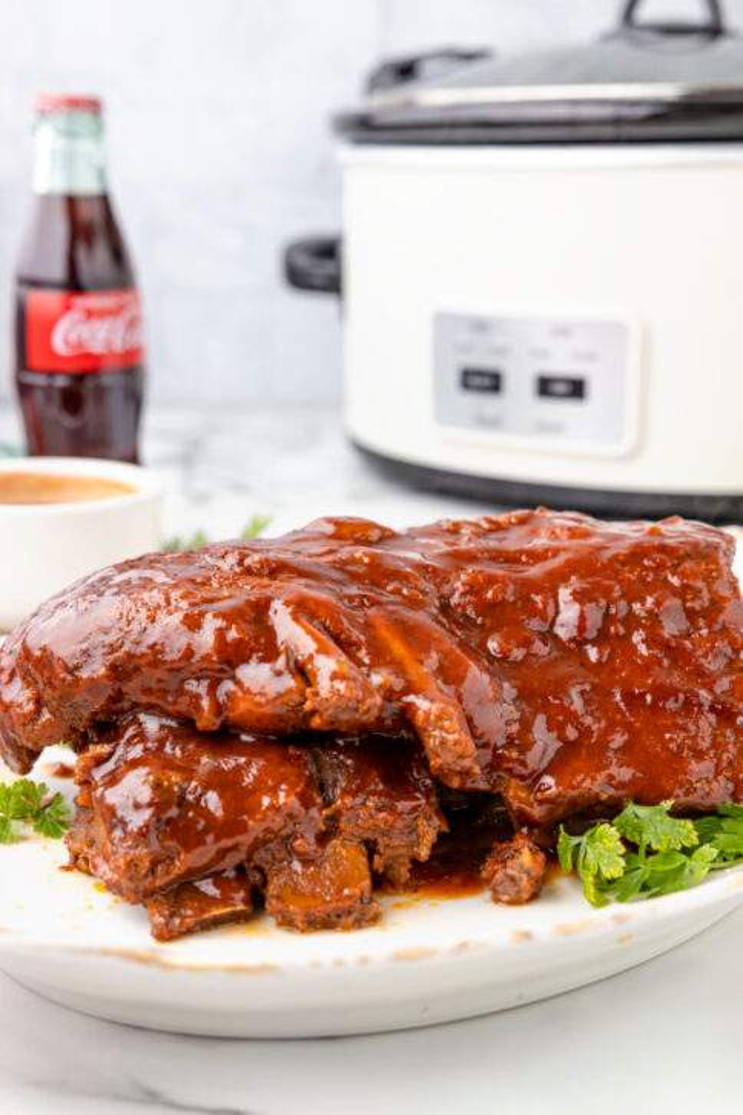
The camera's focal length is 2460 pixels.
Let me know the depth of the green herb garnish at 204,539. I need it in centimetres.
114
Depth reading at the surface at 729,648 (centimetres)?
83
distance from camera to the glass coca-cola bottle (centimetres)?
125
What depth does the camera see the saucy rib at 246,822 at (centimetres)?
77
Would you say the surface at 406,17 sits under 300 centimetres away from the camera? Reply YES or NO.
YES
